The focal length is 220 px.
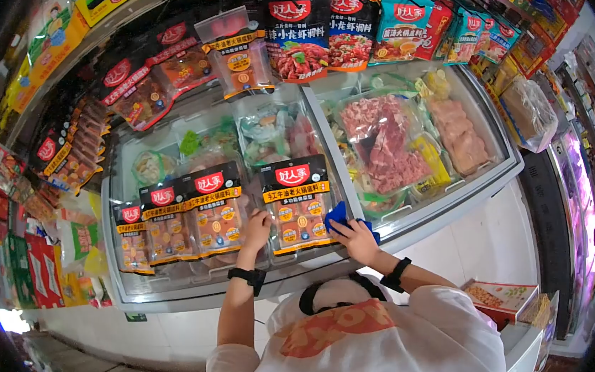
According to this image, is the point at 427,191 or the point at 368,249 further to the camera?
the point at 427,191

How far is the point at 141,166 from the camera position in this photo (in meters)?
0.816

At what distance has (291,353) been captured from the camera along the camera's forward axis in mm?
234

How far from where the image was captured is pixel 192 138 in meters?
0.933

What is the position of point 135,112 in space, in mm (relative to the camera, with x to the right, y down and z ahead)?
(-446, -194, 452)

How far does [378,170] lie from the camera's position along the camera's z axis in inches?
30.34

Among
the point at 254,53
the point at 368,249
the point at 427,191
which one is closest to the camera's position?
the point at 254,53

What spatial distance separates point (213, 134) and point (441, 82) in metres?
1.215

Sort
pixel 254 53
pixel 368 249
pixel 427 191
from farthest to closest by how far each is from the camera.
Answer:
pixel 427 191
pixel 368 249
pixel 254 53

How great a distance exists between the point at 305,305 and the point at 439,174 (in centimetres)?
70.4

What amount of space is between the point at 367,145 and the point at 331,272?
0.492 metres

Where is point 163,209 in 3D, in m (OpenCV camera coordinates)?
(-0.409, 0.077, 0.579)

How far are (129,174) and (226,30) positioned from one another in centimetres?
81.3

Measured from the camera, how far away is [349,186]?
62.0 cm

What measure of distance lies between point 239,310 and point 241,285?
5.8 cm

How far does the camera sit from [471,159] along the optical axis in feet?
2.604

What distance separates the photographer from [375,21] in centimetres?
40.5

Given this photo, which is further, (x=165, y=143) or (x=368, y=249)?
(x=165, y=143)

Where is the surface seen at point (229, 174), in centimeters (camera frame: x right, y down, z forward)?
(-19.5, -3.2, 61.0)

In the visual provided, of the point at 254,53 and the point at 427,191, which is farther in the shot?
the point at 427,191

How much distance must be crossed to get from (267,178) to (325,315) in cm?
44.0

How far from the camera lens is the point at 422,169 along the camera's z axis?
0.729 meters

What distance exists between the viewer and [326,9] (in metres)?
0.369
